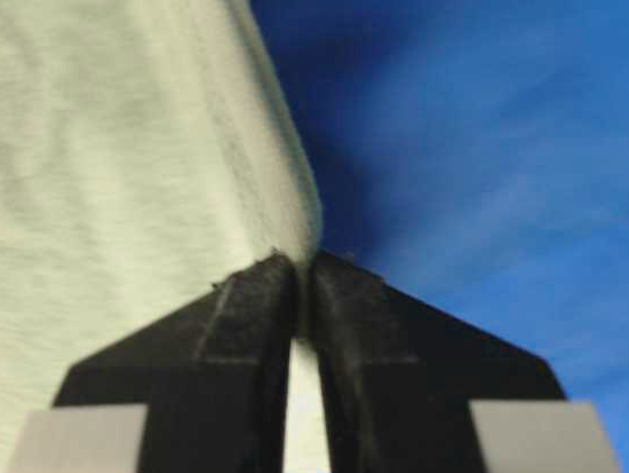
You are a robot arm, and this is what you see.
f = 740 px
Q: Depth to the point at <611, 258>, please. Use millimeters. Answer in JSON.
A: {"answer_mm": 276}
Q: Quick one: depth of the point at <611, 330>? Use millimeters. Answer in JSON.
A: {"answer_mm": 282}
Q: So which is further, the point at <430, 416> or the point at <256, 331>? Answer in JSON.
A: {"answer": "point at <256, 331>"}
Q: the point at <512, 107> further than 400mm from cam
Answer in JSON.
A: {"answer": false}
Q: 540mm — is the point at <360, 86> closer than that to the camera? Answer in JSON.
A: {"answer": true}
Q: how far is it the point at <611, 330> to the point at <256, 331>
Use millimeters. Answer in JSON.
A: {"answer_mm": 217}
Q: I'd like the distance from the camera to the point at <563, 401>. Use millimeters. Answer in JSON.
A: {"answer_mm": 82}
